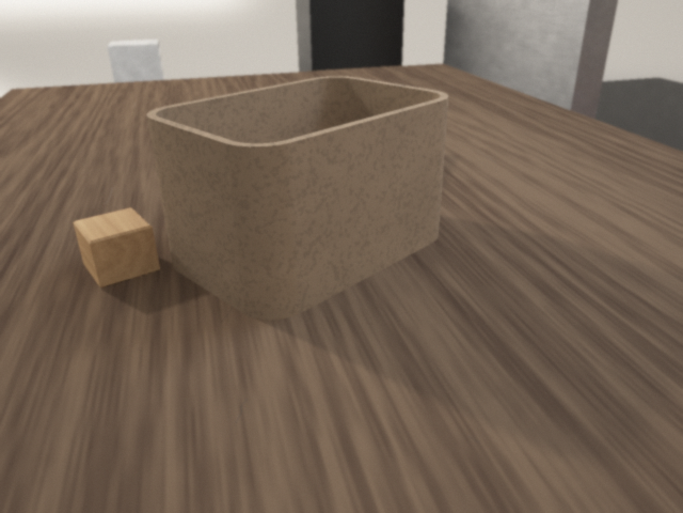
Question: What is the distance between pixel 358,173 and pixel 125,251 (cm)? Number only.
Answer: 14.2

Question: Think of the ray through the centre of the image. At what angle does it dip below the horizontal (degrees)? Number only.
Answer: 28

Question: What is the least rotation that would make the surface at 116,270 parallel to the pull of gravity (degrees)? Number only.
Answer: 0

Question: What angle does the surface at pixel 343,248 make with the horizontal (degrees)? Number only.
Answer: 90

